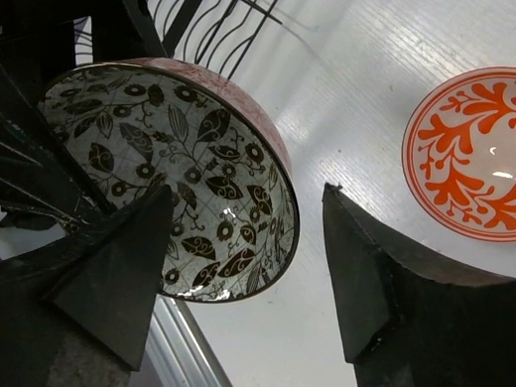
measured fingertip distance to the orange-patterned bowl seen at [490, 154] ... 0.230 metres
